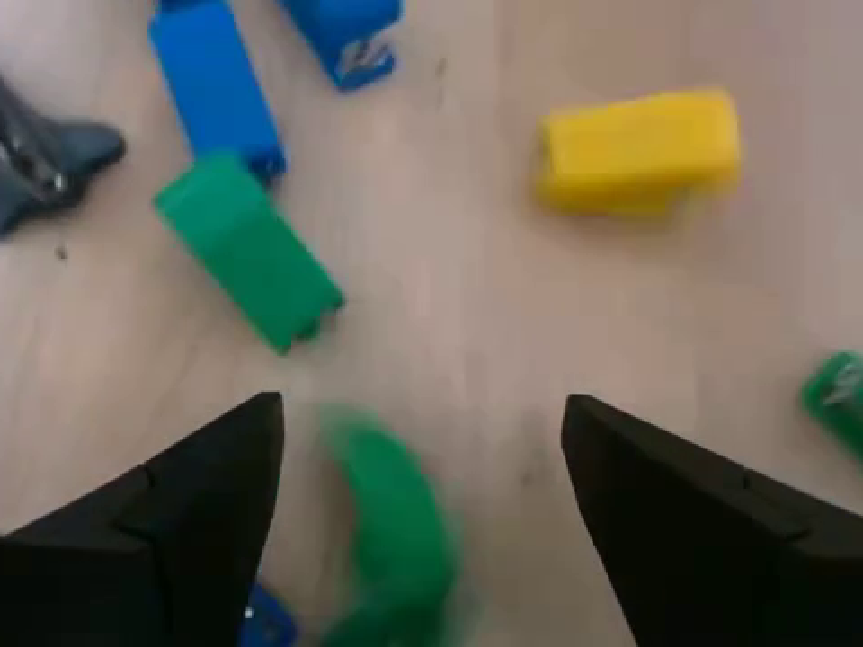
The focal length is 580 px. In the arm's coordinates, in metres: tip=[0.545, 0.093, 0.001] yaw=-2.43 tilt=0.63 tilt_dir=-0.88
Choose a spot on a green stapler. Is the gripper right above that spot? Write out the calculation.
Green stapler: at (387, 522)
Where the gripper would land: (427, 429)
Offset right in the image: about -0.008 m
Offset up in the image: about -0.018 m
Image right, in the arm's axes = (cos(yaw), sin(yaw)) = (cos(-2.43), sin(-2.43)) = (-0.757, -0.653)
Image up, in the arm's axes = (-sin(yaw), cos(yaw)) = (0.653, -0.757)
Move = offset right * image right + offset up * image up = -0.008 * (-0.757, -0.653) + (-0.018) * (0.653, -0.757) = (-0.006, 0.019) m
Target = tip + move = (0.545, 0.093) + (-0.006, 0.019) = (0.539, 0.112) m
Distance to move = sqrt((-0.006)^2 + 0.019^2) = 0.01992 m
Lined up (within 0.02 m)? 0.01992 < 0.02, so yes
